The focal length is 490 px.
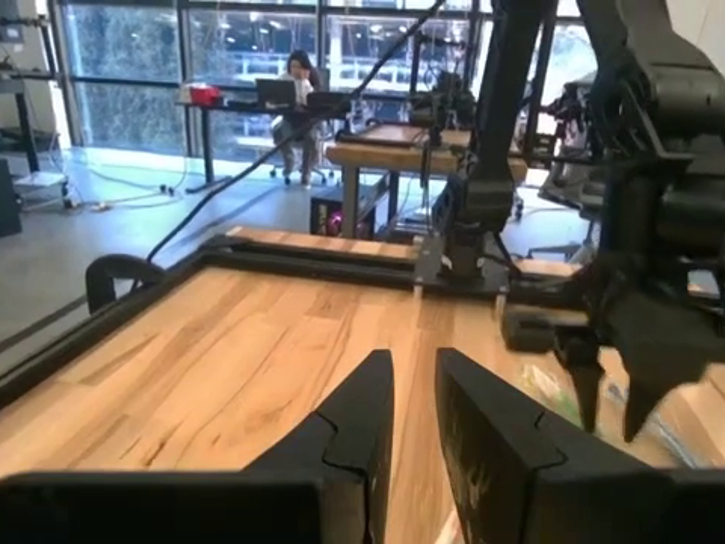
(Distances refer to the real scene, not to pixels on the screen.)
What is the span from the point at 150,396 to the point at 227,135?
14.795ft

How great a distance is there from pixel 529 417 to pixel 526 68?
0.533m

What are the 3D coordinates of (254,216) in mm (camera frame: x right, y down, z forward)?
(-791, -403, 3612)

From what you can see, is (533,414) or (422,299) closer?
(533,414)

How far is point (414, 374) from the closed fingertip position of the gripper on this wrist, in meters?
0.375

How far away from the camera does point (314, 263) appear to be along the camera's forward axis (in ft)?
2.290

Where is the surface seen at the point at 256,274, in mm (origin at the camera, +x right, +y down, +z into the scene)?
(-149, 3, 689)

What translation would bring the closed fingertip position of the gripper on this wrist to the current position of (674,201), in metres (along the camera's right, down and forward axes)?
(0.176, -0.063, 0.181)

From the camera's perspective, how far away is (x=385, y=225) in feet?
8.908

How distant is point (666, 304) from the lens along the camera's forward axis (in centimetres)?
31.0

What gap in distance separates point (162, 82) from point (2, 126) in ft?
4.526

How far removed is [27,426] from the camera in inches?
15.10

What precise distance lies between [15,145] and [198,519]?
5.237 m

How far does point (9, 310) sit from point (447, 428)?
280.3cm

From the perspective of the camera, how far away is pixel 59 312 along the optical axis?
2.326 meters

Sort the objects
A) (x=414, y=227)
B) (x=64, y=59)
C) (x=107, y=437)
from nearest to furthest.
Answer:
(x=107, y=437), (x=414, y=227), (x=64, y=59)

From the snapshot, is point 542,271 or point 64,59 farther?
point 64,59

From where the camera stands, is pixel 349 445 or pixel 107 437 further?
pixel 107 437

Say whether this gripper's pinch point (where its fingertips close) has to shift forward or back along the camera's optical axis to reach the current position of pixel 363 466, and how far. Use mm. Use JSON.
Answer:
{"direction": "back", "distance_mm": 52}

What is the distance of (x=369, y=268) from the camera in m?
0.688

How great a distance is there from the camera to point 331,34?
14.172 ft

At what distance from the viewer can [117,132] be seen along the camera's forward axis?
4.952 metres

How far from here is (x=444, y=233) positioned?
636 mm

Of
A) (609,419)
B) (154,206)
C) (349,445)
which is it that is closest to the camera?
(349,445)

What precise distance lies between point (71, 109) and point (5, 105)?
942 millimetres

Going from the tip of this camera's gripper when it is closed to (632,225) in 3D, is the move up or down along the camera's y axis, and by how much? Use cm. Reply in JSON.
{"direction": "up", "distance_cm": 5.1}

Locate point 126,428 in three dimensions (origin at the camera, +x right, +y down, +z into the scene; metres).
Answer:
(-0.186, 0.124, 0.386)
